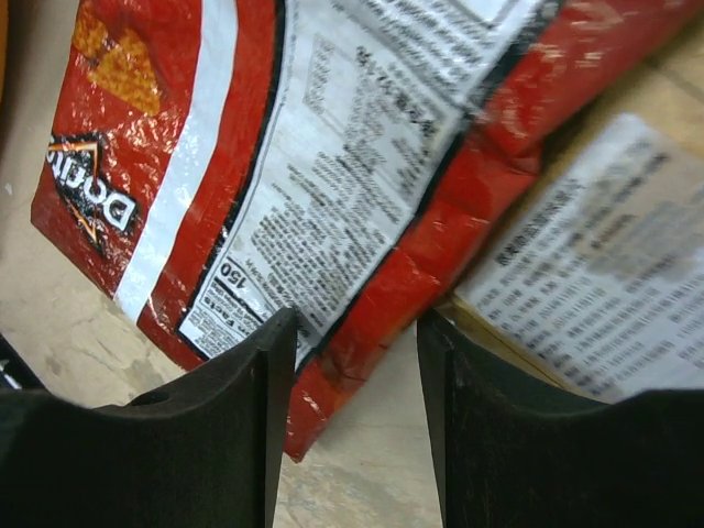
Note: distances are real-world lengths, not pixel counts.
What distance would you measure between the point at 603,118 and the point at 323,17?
63 mm

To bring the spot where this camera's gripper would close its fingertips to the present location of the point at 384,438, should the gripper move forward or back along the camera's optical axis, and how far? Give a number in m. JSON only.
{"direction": "forward", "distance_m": 0.041}

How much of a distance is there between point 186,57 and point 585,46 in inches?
4.47

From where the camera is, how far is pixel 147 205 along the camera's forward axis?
0.542 feet

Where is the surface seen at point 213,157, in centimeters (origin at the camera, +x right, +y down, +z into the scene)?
(-4.9, -3.7, 14.4)

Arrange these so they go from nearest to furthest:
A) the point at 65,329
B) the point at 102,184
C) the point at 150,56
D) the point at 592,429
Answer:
the point at 592,429
the point at 150,56
the point at 102,184
the point at 65,329

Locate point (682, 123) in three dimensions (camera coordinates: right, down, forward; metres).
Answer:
(0.061, -0.028, 0.081)

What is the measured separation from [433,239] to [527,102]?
0.126ft

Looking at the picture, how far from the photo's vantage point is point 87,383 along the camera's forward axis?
25.6cm

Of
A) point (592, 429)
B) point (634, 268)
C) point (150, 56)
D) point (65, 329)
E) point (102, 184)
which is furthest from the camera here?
point (65, 329)

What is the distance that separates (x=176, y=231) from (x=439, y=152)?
114mm

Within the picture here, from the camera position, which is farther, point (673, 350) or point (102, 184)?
point (102, 184)

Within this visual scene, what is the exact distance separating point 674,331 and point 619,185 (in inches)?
1.53

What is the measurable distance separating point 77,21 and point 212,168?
2.84 inches

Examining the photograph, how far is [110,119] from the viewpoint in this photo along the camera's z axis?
15.9cm

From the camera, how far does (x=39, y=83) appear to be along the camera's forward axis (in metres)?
0.19

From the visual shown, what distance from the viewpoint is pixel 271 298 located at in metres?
0.15

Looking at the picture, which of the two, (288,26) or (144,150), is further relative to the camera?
(144,150)

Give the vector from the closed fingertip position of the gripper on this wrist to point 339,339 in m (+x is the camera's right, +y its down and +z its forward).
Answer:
(-0.005, 0.007, -0.008)

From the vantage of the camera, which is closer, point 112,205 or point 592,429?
point 592,429

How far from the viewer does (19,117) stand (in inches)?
7.97

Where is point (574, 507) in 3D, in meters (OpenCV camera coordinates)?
(0.024, 0.027, 0.048)

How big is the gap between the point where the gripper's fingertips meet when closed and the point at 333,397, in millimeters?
33

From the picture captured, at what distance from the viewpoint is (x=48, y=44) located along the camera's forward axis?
18.2 centimetres

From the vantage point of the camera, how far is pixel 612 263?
0.320ft

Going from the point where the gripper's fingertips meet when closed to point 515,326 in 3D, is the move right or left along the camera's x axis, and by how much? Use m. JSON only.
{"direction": "right", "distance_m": 0.043}

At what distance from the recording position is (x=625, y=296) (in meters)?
0.10
